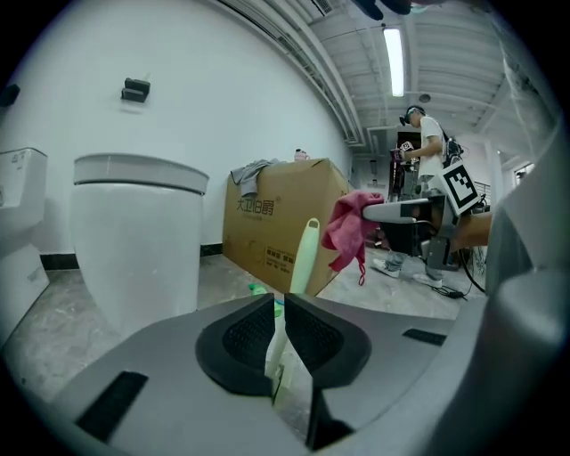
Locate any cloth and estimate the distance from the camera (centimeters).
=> 353,227, 20 cm
